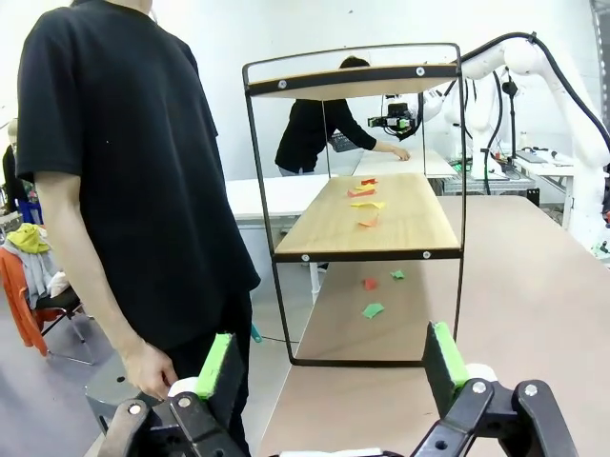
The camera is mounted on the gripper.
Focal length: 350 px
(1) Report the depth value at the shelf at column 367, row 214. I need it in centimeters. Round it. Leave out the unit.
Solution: 46
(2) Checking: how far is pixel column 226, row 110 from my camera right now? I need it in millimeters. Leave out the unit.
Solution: 2288
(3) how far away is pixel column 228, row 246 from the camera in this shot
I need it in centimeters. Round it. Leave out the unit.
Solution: 64
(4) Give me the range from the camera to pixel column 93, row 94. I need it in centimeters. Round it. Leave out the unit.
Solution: 38
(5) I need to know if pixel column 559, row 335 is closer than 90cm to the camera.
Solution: Yes.
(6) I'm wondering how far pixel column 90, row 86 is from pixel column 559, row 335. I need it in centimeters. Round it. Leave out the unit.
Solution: 74
